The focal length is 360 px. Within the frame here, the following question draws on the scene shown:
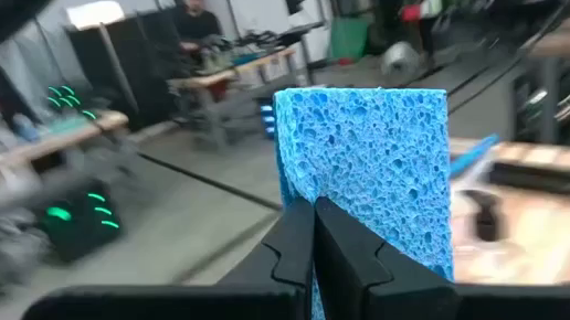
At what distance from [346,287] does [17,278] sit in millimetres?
3267

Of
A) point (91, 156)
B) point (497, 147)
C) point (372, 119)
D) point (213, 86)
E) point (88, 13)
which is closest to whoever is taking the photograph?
point (372, 119)

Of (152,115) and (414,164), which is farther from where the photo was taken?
(152,115)

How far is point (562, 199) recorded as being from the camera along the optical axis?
2.028ft

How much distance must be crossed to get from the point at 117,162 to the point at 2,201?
796 mm

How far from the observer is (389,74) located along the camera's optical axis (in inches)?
165.07

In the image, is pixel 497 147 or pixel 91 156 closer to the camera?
pixel 497 147

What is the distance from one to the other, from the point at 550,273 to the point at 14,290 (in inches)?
118.73

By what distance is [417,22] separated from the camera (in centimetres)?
417.3

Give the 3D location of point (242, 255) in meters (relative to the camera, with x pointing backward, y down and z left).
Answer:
(-2.192, 0.583, 0.260)

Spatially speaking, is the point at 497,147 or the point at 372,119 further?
the point at 497,147

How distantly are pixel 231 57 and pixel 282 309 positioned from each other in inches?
154.30

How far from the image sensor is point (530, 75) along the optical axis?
224.5cm

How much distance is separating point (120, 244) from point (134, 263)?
334 mm

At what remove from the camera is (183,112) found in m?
3.971

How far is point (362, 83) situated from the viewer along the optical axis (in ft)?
14.942

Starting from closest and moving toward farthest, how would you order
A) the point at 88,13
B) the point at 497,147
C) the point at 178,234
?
the point at 497,147 < the point at 178,234 < the point at 88,13

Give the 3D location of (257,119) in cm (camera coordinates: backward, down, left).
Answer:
(-409.7, -46.2, 31.1)

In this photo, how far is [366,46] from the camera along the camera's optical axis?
5.352 metres

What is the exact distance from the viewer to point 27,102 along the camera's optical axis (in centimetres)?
311.3

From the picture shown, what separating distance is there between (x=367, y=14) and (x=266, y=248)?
18.535 ft

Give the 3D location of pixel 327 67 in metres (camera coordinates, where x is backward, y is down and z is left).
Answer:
(-5.652, -1.461, -0.671)

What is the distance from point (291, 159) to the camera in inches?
4.41
